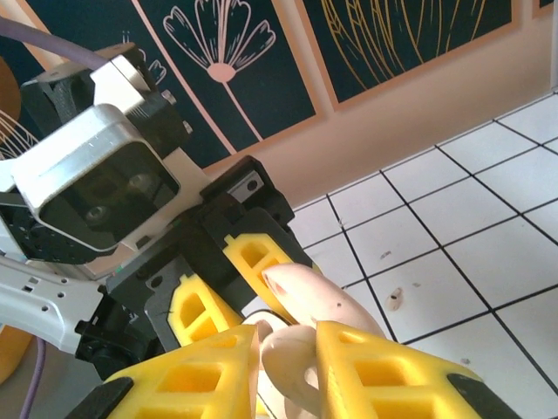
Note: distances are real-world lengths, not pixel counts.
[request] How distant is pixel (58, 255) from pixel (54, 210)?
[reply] roughly 16.5 cm
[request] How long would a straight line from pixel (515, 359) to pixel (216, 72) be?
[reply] roughly 53.1 cm
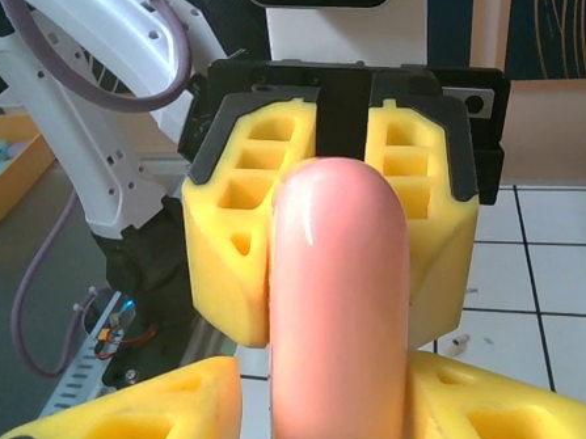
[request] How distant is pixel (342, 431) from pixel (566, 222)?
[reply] roughly 61.1 cm
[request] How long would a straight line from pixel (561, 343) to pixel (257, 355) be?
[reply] roughly 29.2 cm
